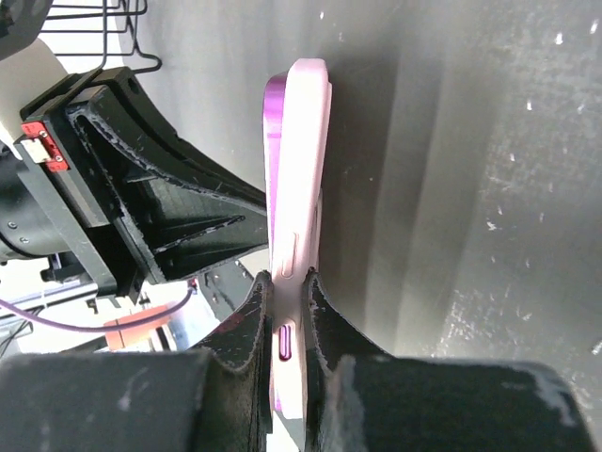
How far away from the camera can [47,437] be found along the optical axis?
3.0 cm

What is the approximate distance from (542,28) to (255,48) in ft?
0.52

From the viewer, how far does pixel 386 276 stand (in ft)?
0.53

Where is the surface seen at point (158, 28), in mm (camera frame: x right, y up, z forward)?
(-143, 202, 367)

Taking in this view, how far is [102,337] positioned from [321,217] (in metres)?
1.39

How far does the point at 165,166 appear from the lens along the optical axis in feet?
0.54

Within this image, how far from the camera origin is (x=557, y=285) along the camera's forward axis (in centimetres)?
10.1

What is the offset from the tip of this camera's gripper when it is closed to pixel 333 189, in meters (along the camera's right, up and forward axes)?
(0.020, 0.039, 0.031)

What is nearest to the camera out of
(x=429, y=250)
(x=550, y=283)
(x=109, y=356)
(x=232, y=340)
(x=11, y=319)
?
(x=109, y=356)

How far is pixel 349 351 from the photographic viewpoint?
76 millimetres

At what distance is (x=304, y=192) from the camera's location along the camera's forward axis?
0.378 ft

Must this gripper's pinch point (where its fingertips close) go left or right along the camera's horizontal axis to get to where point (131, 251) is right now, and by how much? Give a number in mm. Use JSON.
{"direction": "left", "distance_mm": 80}

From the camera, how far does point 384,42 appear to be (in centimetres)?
13.0

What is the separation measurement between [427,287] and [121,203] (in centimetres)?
13.5

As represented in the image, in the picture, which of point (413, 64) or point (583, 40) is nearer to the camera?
point (583, 40)

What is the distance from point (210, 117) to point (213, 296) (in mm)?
206

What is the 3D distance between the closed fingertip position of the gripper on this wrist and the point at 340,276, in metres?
0.05

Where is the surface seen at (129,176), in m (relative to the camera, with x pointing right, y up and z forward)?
(-0.077, 0.024, 0.164)

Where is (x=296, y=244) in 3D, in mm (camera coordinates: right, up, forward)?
(-1, -5, 123)

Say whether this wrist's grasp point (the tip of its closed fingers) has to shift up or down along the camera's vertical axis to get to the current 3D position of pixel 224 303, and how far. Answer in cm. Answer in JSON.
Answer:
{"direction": "down", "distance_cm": 5.9}

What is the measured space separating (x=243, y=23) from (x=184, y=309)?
0.52 metres

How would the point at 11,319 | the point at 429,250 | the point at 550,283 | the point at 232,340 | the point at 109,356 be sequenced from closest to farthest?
1. the point at 109,356
2. the point at 232,340
3. the point at 550,283
4. the point at 429,250
5. the point at 11,319

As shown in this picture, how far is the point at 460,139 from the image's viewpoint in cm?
11.5

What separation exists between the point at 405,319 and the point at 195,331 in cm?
50.8

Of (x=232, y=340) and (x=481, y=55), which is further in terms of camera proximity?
(x=481, y=55)

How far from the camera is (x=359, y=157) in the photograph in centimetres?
15.8

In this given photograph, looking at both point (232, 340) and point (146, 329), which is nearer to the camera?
point (232, 340)
